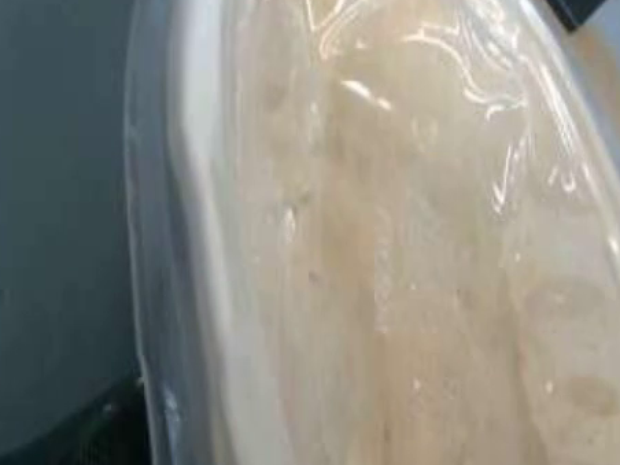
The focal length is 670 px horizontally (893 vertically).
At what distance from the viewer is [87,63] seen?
161 mm

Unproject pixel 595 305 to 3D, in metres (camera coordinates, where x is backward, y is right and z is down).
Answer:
(-0.170, 0.076, 0.014)

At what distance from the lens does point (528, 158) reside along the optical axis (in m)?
0.18

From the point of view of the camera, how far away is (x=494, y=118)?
177 mm

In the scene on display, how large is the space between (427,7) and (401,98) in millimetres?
19

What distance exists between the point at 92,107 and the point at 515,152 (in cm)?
10.5

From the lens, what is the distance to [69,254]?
0.441ft

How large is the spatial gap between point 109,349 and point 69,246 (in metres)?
0.02

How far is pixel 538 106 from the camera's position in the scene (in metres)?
0.18

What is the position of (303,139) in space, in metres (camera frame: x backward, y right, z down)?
(-0.156, -0.001, -0.016)

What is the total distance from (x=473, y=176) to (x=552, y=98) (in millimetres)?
27

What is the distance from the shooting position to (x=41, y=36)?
155 millimetres

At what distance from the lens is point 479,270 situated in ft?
0.57

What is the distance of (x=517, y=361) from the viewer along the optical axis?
0.17 meters

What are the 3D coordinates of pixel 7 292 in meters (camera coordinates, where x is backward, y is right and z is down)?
(-0.122, -0.053, 0.008)

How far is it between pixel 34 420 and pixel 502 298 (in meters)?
0.11

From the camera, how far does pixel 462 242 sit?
175 millimetres
